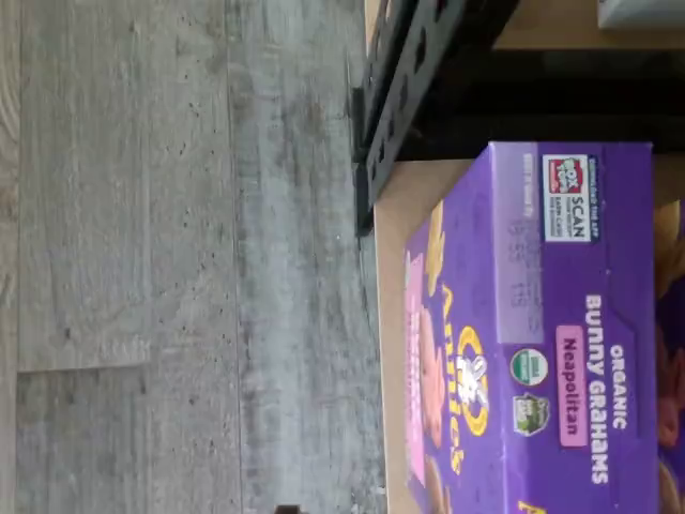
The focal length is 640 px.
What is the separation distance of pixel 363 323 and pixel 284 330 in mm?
55

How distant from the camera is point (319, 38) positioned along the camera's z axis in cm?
47.6

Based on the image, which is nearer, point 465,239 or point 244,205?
point 465,239

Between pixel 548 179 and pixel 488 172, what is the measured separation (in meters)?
0.017

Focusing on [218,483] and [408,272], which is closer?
[408,272]

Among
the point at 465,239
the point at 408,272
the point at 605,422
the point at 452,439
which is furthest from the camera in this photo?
the point at 408,272

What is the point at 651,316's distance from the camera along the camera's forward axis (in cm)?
18.2

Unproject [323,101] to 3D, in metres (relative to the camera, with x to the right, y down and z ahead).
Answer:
(-0.020, -0.122, 0.470)

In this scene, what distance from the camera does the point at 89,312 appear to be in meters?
0.433

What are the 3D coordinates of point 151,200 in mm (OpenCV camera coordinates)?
(-138, -47, 447)

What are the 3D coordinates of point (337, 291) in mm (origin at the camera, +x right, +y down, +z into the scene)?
(-10, 16, 450)

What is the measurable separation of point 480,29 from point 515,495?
0.170 meters

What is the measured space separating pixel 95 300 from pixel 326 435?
0.589ft

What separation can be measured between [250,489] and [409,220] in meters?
0.205

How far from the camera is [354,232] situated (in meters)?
0.458

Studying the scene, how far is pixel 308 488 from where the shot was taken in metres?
0.429

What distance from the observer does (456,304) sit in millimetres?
222

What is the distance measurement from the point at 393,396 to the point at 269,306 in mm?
119

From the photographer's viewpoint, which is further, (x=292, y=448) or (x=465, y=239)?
(x=292, y=448)

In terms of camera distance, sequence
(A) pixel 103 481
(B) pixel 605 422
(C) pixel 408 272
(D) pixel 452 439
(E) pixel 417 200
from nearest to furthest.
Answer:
1. (B) pixel 605 422
2. (D) pixel 452 439
3. (C) pixel 408 272
4. (E) pixel 417 200
5. (A) pixel 103 481

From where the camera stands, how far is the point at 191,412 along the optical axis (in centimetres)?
42.9

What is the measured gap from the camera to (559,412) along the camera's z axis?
17.4 cm

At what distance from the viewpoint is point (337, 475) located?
1.417ft
